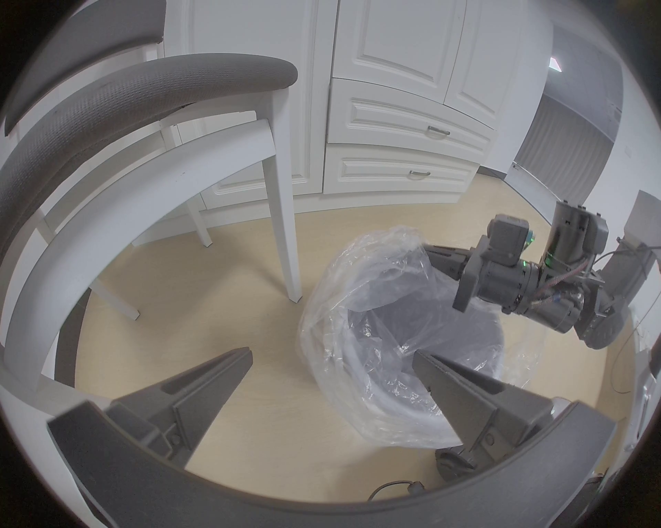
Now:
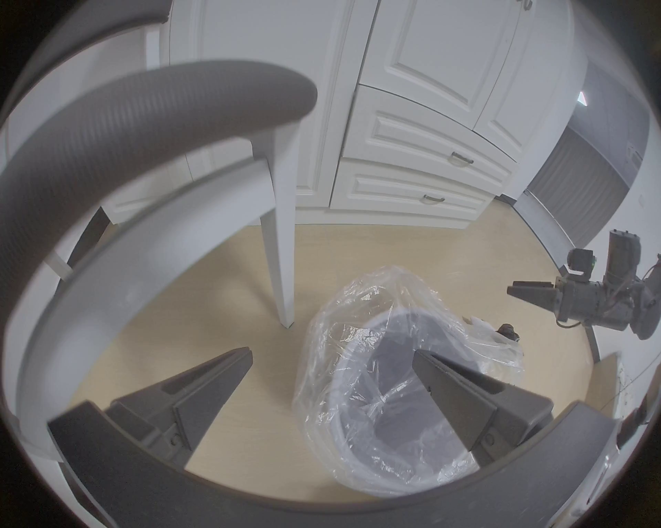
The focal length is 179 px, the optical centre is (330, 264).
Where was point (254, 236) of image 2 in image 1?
[257, 227]
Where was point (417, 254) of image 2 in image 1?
[412, 228]
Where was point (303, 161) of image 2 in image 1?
[293, 151]
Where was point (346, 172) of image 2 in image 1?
[333, 157]
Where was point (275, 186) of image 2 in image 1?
[274, 137]
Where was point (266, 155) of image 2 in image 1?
[266, 116]
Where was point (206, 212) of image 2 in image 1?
[228, 146]
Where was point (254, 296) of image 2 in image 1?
[262, 278]
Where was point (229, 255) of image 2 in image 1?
[235, 247]
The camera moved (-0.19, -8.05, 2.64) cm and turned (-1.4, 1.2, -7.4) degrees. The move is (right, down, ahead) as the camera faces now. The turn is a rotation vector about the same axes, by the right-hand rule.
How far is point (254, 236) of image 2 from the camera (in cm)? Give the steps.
Same point in image 1: (257, 227)
Lens distortion: small
Without the rotation = (257, 227) rotated by (1.4, -1.2, 7.4) degrees = (258, 213)
Shift in y = 213 - 236 = -23 px
Pixels from centre = 213 - 264 = -51 px
Depth = (focal length * move down - pixels from centre * move ahead) / shift = (179 * (-8.05) - (-51) * 2.64) / (-23) = (-1440.95 - (-134.64)) / (-23) = -1306.31 / (-23) = 56.8 cm
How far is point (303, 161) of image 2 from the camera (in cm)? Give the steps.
Same point in image 1: (293, 151)
Lens distortion: too large to triangulate
Depth ≈ 42.3 cm
